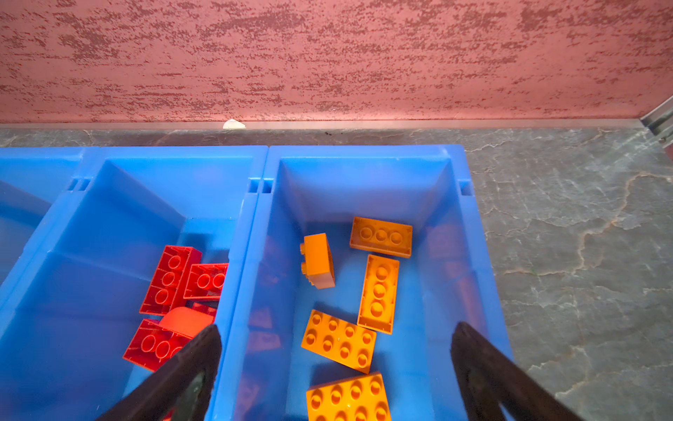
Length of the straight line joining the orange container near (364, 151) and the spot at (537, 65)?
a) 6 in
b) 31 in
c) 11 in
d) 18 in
c
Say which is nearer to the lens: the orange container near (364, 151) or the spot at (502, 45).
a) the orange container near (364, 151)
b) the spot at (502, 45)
a
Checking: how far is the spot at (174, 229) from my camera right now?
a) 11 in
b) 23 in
a
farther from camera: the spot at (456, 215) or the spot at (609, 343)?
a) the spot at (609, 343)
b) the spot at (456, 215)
a
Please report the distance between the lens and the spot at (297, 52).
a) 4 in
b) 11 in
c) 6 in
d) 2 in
b
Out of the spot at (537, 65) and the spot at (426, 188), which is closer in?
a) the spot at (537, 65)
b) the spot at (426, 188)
b
